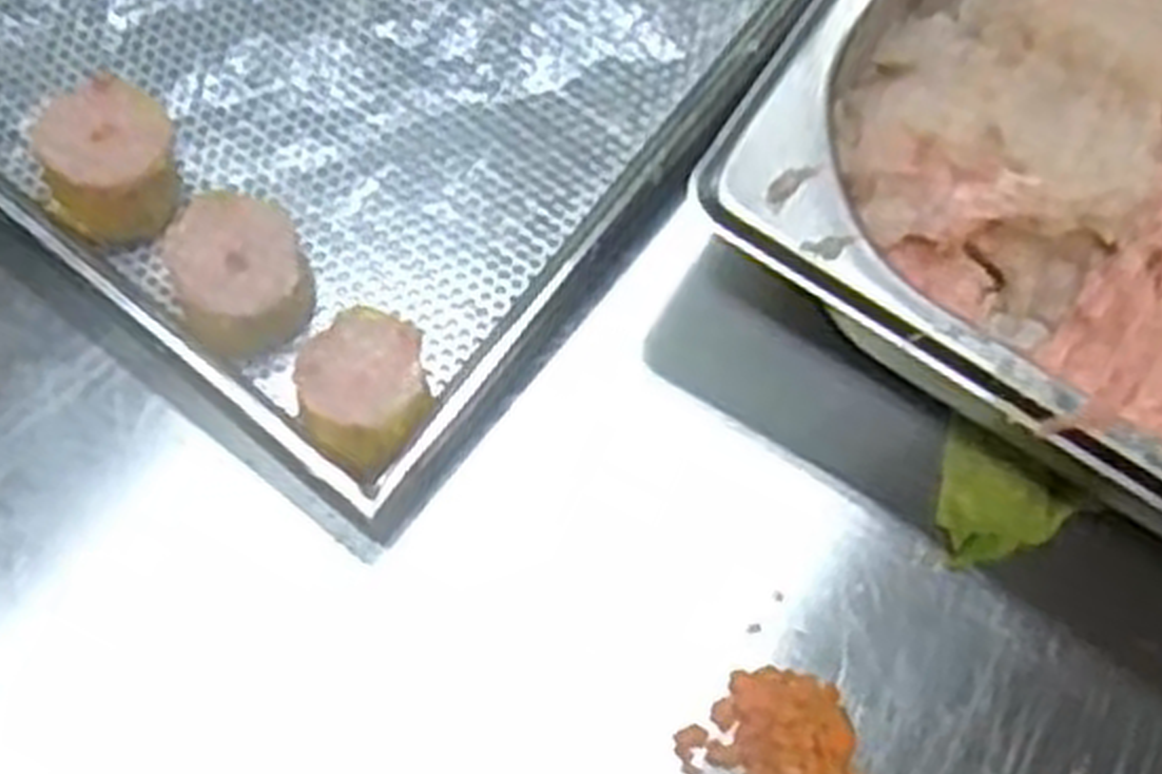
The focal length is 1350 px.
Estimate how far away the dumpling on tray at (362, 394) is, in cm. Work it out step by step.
Endpoints: (362, 306), (362, 482)
Physical size ≈ 5.0 cm
Apparent size = 482 - 306 = 176 px
Depth = focal length × physical size / apparent size = 1350 × 5.0 / 176 = 38.4 cm
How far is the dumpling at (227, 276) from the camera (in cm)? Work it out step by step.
Endpoints: (237, 191), (237, 363)
Physical size ≈ 5.0 cm
Apparent size = 363 - 191 = 172 px
Depth = focal length × physical size / apparent size = 1350 × 5.0 / 172 = 39.2 cm
